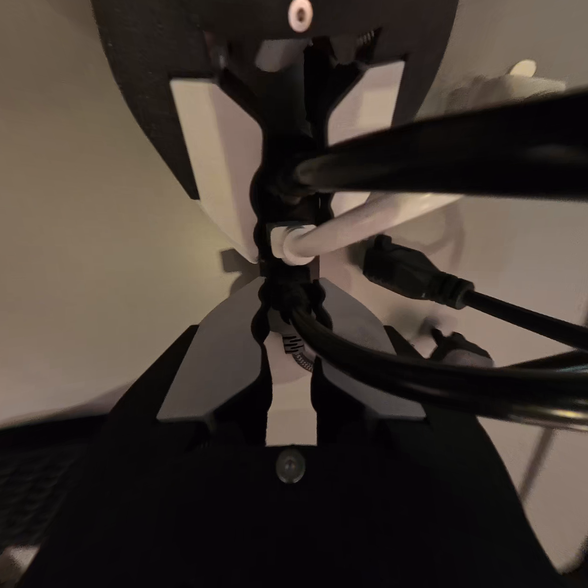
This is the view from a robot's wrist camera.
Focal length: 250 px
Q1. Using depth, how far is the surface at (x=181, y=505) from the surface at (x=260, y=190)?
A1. 5.0 in

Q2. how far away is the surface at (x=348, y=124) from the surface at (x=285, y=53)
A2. 1.4 in

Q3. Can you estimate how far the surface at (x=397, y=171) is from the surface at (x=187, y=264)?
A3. 6.2 in

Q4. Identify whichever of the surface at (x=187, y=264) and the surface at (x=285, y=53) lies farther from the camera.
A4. the surface at (x=187, y=264)

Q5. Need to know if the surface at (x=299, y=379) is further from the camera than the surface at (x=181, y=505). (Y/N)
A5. Y

